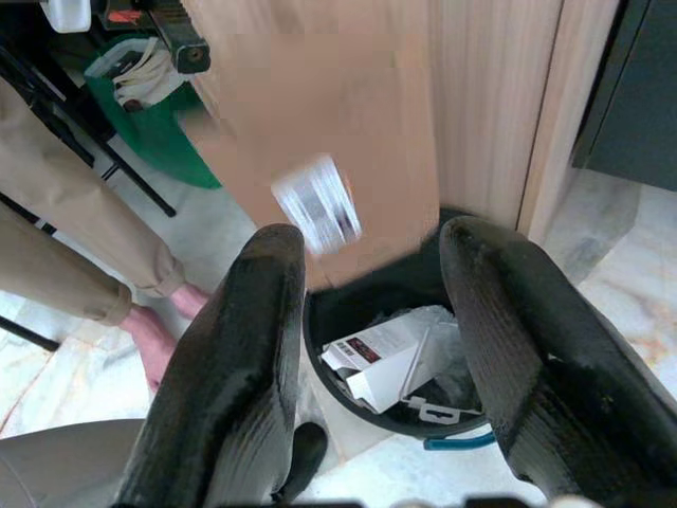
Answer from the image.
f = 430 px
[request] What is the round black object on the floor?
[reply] A bin holding discarded items
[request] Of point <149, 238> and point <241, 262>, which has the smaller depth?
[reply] Point <241, 262>
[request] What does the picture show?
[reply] A gripper's view of a brown cardboard piece above a black bin of packaging, with a person's legs off to the left.
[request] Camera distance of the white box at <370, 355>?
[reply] 590mm
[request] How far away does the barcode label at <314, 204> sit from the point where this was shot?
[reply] 299mm
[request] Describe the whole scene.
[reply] Two dark gripper fingers point down toward a black bin with packaging in it, on a pale marbled floor. A brown cardboard piece with a white label is blurred above the bin, beside a light wooden panel. On the left are the legs of a person in beige trousers, with a green bag behind them.
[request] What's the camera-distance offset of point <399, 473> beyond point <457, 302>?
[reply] 591mm
